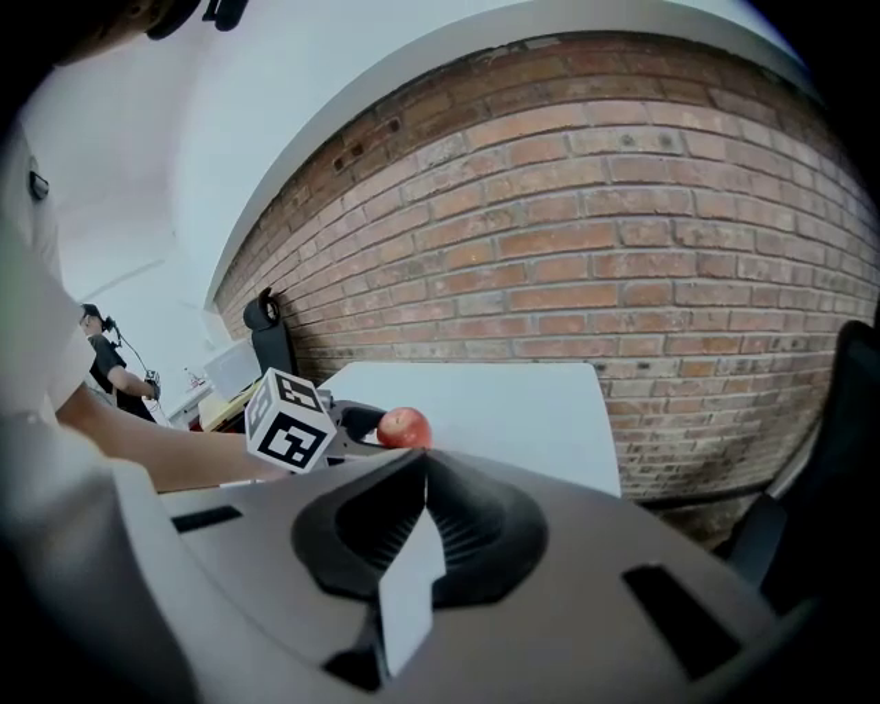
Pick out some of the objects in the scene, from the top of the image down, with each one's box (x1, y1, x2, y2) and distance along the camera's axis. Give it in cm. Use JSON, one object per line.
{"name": "black office chair", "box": [243, 287, 298, 375], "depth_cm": 78.0}
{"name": "white box", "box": [245, 368, 337, 473], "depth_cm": 16.0}

